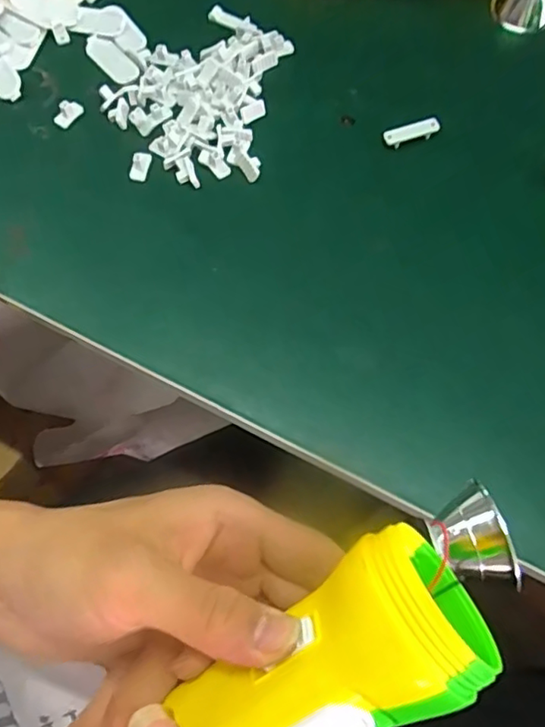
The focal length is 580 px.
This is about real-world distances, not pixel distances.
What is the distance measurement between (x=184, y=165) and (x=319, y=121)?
97mm

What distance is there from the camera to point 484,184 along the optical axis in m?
0.364

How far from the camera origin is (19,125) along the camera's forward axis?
383 millimetres

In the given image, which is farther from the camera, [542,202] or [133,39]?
[133,39]

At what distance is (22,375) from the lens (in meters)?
0.657

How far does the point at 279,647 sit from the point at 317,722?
0.85 inches

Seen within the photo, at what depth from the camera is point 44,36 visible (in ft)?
1.342

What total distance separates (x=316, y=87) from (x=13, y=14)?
0.220 m

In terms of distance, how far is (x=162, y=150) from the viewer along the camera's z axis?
370 millimetres

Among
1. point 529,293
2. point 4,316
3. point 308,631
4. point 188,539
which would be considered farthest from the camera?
point 4,316

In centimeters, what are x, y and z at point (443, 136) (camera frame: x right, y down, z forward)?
(11.3, -14.9, 37.9)

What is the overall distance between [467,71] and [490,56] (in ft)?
0.087

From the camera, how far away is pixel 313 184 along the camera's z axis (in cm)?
37.1

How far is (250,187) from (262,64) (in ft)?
0.329

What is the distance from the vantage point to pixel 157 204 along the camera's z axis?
14.41 inches

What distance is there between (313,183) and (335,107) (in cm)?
6.5

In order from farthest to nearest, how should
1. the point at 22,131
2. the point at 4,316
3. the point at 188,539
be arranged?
the point at 4,316, the point at 22,131, the point at 188,539

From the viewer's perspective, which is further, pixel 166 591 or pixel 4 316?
pixel 4 316

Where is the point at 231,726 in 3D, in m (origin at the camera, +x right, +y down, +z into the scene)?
(-0.012, 0.109, 0.172)

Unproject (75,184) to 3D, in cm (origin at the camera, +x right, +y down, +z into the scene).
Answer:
(-12.6, -11.5, 36.8)

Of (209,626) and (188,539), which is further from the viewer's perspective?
(188,539)

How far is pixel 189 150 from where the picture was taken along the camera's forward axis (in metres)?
0.371

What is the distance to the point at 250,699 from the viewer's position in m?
0.173
